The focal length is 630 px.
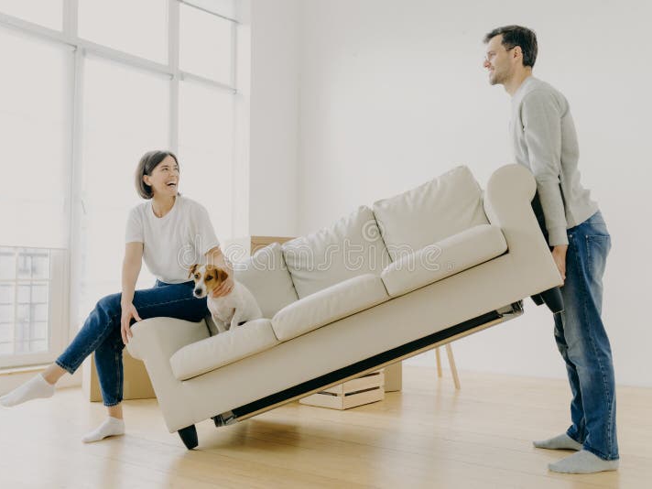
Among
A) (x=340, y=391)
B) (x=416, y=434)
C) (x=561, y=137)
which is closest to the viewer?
(x=561, y=137)

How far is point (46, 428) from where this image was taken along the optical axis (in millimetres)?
2816

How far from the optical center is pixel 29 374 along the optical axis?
3838mm

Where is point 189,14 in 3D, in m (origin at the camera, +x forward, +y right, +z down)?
(5.35, -1.17, -1.98)

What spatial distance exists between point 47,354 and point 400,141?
314cm

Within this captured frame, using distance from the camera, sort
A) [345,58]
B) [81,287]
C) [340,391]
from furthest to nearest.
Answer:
[345,58] > [81,287] > [340,391]

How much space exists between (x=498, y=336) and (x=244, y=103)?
2.95 m

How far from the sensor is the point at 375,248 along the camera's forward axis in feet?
10.2

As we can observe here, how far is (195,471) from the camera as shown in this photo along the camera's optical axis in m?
2.18

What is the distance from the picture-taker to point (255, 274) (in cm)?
308

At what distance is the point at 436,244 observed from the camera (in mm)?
2270

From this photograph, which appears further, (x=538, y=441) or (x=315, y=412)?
(x=315, y=412)

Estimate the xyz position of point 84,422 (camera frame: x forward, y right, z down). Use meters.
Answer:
(2.97, -1.15, 0.85)

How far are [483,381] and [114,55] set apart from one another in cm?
354

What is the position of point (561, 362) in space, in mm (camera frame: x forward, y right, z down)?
(4441, 1662, 830)

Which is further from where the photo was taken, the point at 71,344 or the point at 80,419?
the point at 80,419

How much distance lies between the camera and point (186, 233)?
8.83 feet

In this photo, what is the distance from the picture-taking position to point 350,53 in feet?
18.4

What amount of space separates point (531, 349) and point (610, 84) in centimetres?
193

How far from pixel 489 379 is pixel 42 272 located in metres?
3.11

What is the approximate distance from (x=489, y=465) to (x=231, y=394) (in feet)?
3.21

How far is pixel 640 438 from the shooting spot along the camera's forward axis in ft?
8.90
